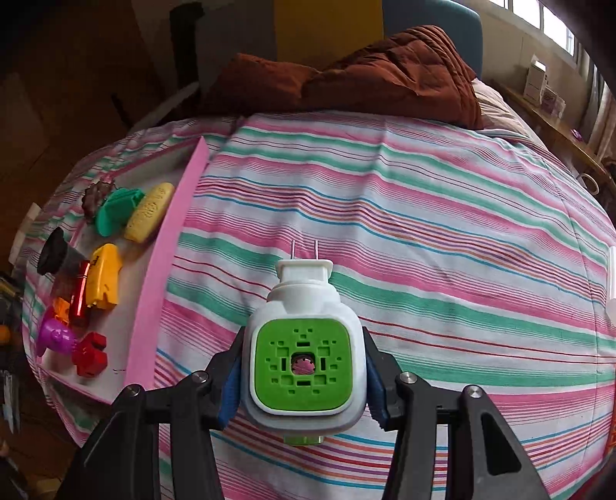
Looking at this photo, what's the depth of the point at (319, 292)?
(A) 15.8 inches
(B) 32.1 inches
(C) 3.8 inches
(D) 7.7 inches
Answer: C
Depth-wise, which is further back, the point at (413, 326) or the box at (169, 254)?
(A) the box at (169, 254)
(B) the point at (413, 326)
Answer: A
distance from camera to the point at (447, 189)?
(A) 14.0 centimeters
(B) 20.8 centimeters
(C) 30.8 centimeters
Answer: B
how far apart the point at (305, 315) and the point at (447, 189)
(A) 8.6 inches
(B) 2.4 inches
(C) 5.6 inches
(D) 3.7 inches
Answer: A
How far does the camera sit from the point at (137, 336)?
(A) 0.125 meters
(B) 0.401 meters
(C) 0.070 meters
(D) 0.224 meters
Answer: A
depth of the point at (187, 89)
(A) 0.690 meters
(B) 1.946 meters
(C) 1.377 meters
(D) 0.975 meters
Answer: A
